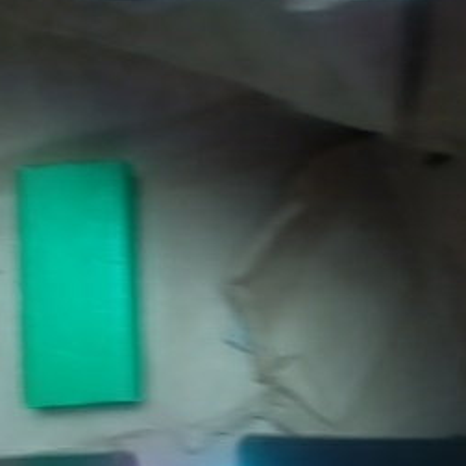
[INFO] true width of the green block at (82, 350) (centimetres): 3.1
